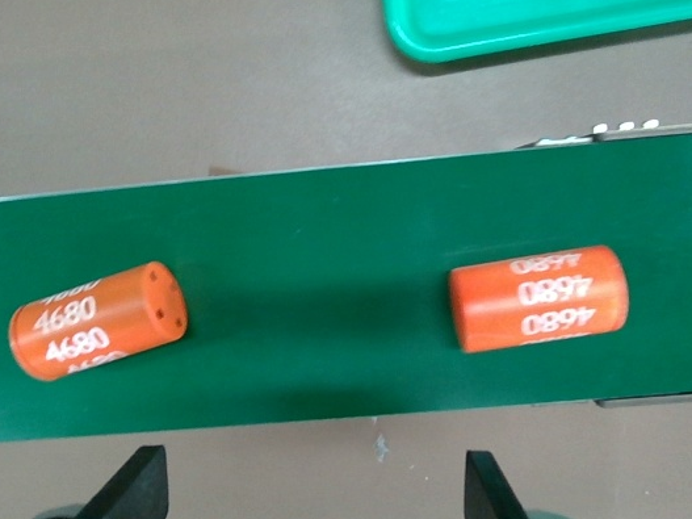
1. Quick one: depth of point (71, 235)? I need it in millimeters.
297 mm
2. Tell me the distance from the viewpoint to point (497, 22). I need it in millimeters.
336 mm
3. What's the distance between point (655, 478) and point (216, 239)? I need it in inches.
14.4 in
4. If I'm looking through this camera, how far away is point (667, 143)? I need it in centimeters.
27.7 cm
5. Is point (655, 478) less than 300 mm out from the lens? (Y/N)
N
